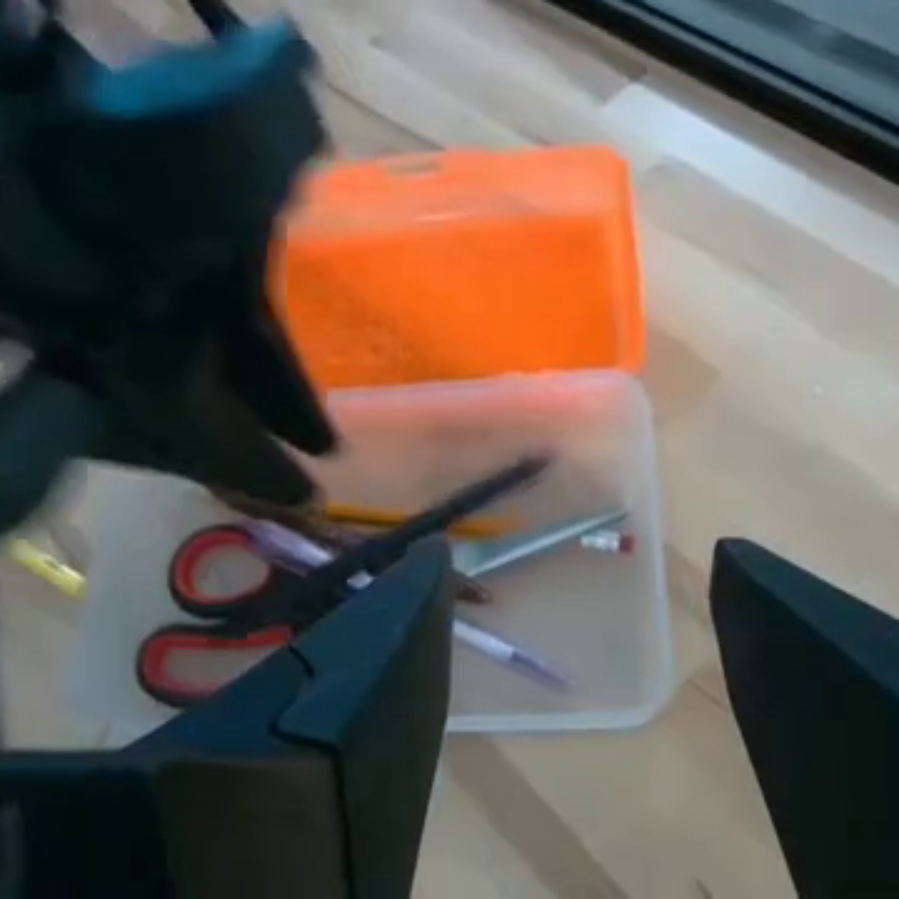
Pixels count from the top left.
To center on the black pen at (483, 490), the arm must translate left.
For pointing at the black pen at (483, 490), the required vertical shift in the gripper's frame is down.
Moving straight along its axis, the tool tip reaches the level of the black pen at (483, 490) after 0.214 m.
